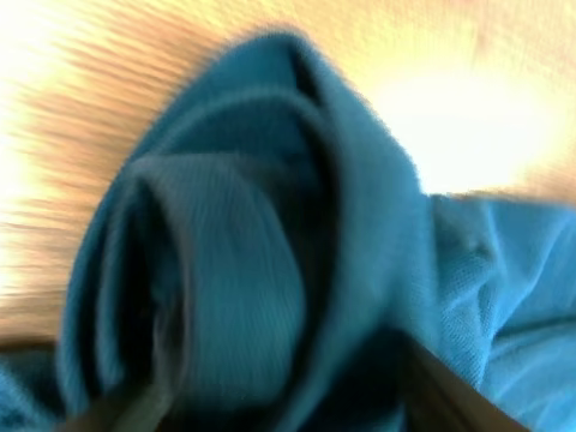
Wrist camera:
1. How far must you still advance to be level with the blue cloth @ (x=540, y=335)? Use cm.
9.9 cm.
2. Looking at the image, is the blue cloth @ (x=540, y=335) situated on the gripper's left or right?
Right.
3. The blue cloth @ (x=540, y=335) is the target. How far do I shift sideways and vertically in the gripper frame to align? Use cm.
14.1 cm to the right and 8.7 cm down.
